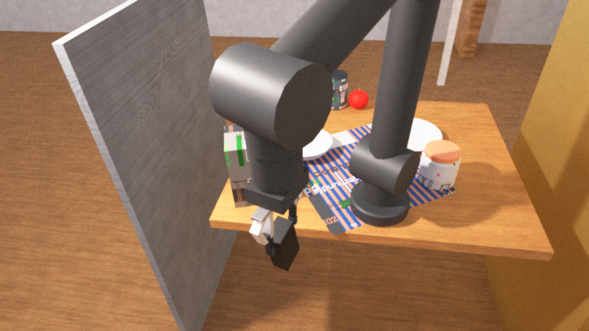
Operator: How much extra depth does the spot at column 257, row 289 have over the spot at column 184, row 272? Report lengths in inches. Roughly is fine.
Robot: 11 inches
Operator: Estimate depth: the spot at column 245, row 167. Report lengths in inches. Roughly is fine.
Robot: 32 inches
Operator: Looking at this photo, what's the depth of the jar at column 439, row 164? Report lengths in inches. Roughly is fine.
Robot: 34 inches
Operator: For this photo, is the spot at column 342, row 73 or the box at column 284, row 243 closer to the camera?
Robot: The box at column 284, row 243
